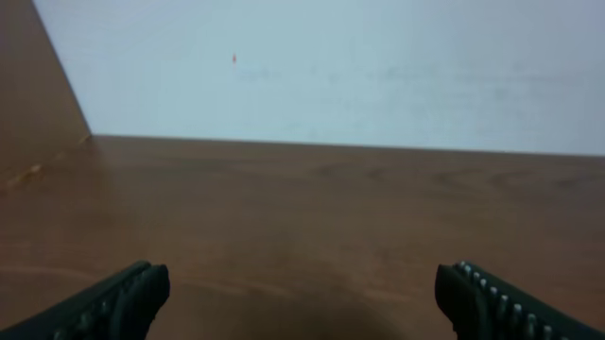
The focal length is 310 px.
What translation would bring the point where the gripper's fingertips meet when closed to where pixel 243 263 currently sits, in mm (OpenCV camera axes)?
(-74, 81, 281)

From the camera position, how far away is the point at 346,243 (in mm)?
403

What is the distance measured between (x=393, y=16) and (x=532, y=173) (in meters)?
0.36

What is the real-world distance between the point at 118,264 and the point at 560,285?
521mm

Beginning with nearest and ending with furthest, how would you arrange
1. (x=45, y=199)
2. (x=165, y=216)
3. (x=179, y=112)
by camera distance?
(x=165, y=216)
(x=45, y=199)
(x=179, y=112)

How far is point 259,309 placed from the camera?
1.069 feet

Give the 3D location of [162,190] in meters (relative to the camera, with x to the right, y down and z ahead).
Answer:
(-0.234, 0.033, 0.503)

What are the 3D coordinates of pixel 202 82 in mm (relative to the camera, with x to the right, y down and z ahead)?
(-195, -168, 586)

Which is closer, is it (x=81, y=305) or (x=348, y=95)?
(x=81, y=305)

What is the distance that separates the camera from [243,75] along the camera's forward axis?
0.57 m

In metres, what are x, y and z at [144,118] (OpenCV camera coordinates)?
(-0.338, -0.109, 0.644)

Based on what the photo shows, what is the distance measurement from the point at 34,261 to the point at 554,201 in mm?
733

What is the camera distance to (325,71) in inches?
21.57

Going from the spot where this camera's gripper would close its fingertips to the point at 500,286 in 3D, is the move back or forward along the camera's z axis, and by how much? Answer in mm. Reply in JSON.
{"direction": "back", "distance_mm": 21}

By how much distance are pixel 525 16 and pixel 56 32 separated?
2.646ft

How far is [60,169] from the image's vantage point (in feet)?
1.83

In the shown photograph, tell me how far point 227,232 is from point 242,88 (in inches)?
11.49

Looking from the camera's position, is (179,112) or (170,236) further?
(179,112)

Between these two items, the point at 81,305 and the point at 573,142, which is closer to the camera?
the point at 81,305

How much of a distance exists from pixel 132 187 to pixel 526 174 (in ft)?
2.21

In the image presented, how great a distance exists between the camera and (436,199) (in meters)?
0.47

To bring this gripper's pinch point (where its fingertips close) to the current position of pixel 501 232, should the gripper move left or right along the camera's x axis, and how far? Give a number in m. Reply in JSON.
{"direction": "right", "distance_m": 0.269}

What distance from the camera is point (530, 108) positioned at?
0.54 metres

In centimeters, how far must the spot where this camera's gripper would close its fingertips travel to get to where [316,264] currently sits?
29.1

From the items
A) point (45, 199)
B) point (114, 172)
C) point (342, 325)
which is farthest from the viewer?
point (114, 172)

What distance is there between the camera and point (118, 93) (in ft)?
2.03

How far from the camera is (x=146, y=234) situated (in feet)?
1.37
